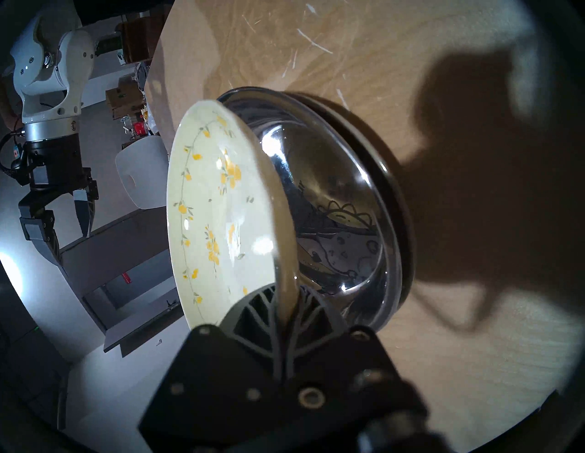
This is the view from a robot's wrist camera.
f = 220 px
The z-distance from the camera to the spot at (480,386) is 13.4 cm.
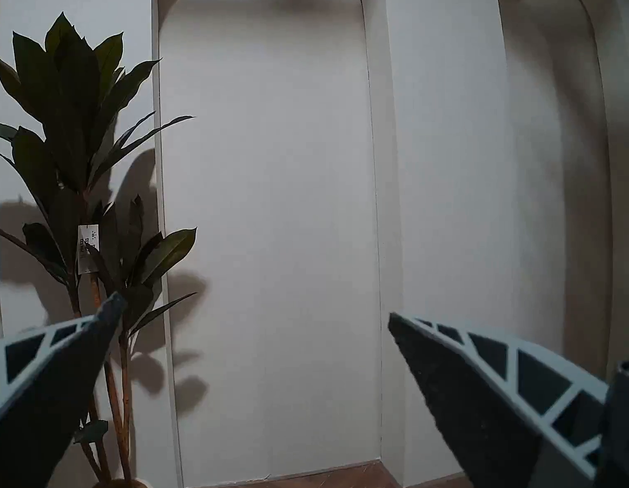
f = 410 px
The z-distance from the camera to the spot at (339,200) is 151.6 cm.
